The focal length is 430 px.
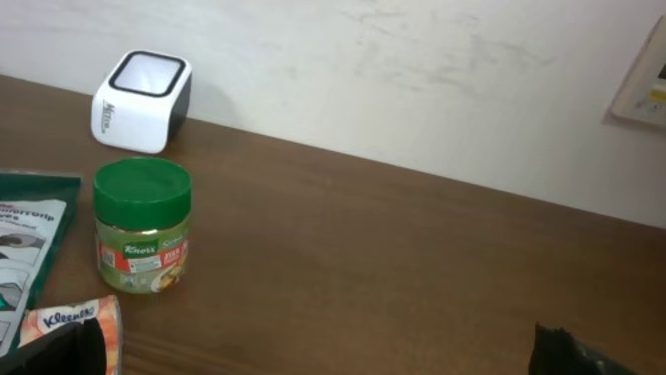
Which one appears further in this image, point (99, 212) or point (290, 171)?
point (290, 171)

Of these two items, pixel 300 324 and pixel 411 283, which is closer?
pixel 300 324

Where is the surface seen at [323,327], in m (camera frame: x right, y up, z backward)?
(-0.007, -0.108, -0.332)

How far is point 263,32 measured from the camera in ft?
1.866

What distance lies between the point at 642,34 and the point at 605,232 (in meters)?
0.254

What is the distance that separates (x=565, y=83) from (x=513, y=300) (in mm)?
313

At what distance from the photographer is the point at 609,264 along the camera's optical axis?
527mm

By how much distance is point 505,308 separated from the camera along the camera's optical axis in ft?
1.338

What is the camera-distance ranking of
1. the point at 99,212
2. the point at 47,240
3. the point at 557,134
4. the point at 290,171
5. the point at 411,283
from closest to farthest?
1. the point at 99,212
2. the point at 47,240
3. the point at 411,283
4. the point at 290,171
5. the point at 557,134

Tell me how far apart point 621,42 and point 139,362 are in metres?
0.621

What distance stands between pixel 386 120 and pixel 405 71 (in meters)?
0.071

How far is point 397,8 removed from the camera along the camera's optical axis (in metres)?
0.545

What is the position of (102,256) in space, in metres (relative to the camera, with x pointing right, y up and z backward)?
(-0.168, -0.051, -0.305)

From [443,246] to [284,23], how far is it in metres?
0.343

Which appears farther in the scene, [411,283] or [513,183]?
[513,183]

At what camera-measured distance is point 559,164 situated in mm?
624

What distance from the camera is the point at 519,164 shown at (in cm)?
62.9

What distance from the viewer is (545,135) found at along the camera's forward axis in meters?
0.607

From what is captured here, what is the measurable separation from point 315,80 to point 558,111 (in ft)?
1.067

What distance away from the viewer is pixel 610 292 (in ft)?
1.557

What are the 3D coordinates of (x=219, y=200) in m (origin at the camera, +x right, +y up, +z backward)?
(-0.121, -0.014, -0.455)

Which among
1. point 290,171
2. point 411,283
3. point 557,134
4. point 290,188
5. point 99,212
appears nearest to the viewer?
point 99,212

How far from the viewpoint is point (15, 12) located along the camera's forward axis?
1.893 ft
